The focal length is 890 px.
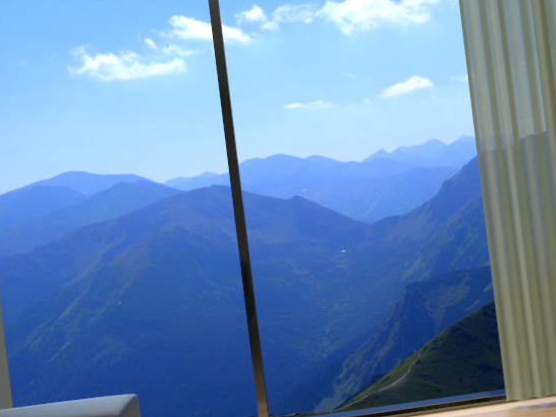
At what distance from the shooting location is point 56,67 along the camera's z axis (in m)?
9.99

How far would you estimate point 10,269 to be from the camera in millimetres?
9674

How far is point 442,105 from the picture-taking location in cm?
1005

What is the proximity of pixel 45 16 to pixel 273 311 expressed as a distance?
407 centimetres

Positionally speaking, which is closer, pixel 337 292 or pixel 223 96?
pixel 223 96

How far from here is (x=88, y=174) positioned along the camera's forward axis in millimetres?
10019

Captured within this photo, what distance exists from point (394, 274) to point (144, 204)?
2.91 metres

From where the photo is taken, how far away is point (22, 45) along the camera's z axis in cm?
988

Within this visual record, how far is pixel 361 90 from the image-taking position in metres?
10.2

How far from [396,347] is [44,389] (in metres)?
3.85

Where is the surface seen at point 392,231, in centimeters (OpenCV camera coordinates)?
(131, 27, 1018)

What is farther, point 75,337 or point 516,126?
point 75,337

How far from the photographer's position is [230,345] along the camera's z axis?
33.5 feet

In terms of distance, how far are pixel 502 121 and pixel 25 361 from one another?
7058 mm

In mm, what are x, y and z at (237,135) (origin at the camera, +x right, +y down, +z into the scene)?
(-451, -824, 10262)

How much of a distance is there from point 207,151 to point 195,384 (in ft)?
8.57

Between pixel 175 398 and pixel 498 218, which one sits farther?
pixel 175 398

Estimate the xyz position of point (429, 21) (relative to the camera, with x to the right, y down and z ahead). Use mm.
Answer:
(1718, -2122, 10075)

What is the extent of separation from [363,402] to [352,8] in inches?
178

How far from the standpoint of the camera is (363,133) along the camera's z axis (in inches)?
403

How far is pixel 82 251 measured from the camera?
9.96 metres
